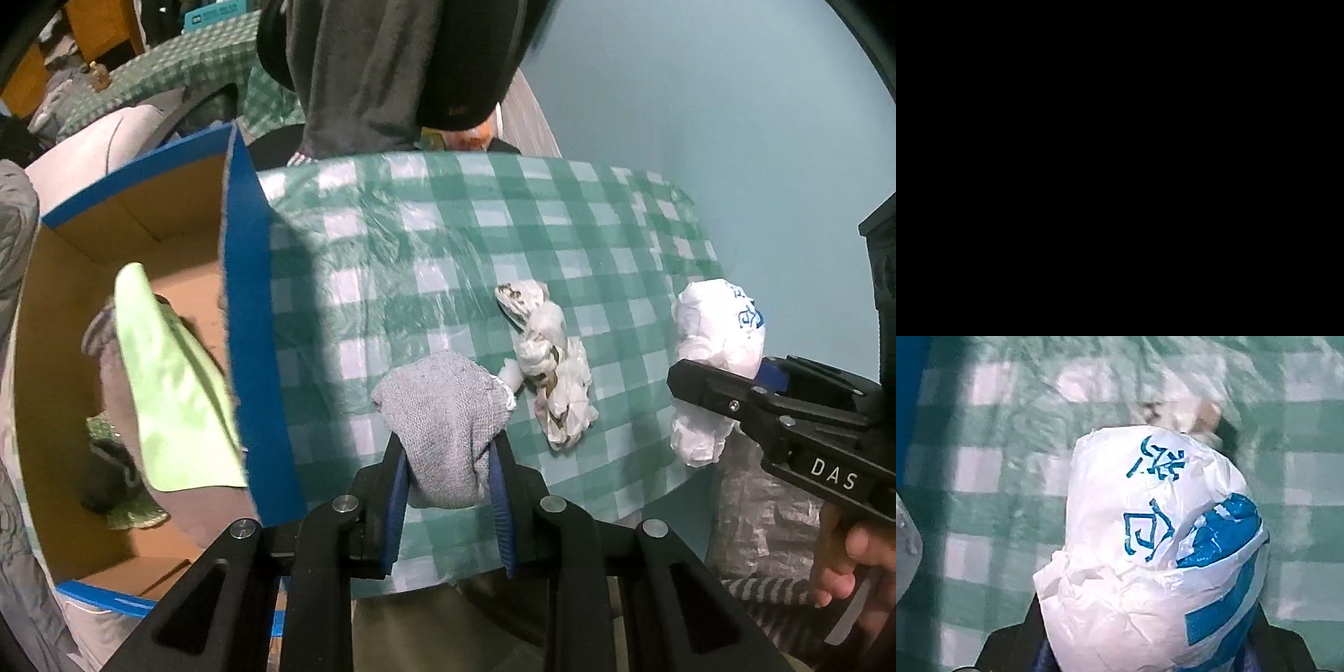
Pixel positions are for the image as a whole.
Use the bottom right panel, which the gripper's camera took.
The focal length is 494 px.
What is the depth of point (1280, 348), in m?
0.274
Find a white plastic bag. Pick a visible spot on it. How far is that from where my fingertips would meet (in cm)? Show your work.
Where the fingertips would meet: at (1148, 604), depth ≈ 12.9 cm
White plastic bag: at (1158, 574), depth ≈ 8.3 cm
Forward = object depth − fingertip depth = 8.3 − 12.9 = -4.6 cm
Right of the fingertips ≈ 0.1 cm
Down from the fingertips ≈ -1.8 cm
Straight-line distance = √(forward² + right² + down²) = √((-4.6)² + 0.1² + (-1.8)²) = 4.9 cm
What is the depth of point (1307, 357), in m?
0.268
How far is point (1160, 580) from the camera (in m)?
0.083
